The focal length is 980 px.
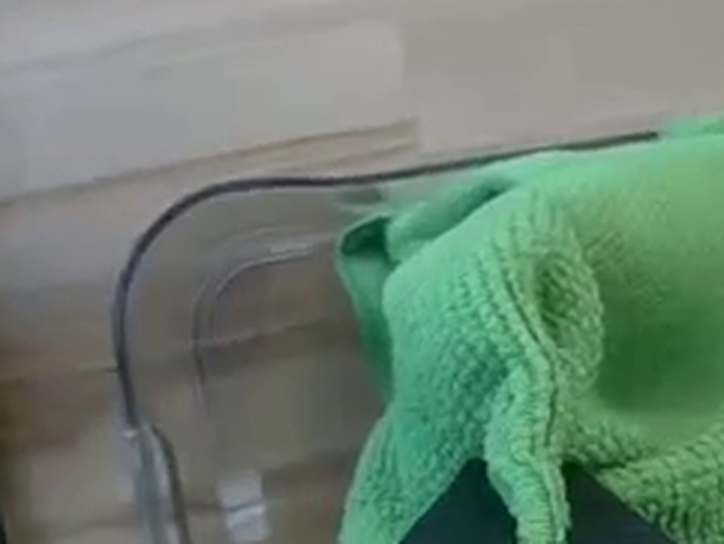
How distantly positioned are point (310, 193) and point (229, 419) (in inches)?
3.03

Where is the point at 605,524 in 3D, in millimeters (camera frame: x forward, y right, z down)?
(84, 22, 23)

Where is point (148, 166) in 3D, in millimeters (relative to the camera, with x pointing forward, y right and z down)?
(313, -66, -32)

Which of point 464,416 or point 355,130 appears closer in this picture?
point 464,416

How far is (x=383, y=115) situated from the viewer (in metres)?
0.322

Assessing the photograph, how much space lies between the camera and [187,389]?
313mm

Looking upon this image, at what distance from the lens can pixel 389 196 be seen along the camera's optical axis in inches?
12.70

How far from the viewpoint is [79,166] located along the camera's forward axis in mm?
310

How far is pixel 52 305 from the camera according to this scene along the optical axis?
0.309 m

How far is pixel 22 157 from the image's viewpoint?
30.8cm

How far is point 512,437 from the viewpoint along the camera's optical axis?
0.314 ft

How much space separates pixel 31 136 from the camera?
30.9 centimetres

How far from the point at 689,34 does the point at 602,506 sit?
283mm

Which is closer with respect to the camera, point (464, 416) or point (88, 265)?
point (464, 416)

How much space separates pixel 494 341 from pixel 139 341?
0.226 meters

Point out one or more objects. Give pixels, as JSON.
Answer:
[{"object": "green towel", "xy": [626, 368]}]

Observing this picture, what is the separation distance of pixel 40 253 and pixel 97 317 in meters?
0.026
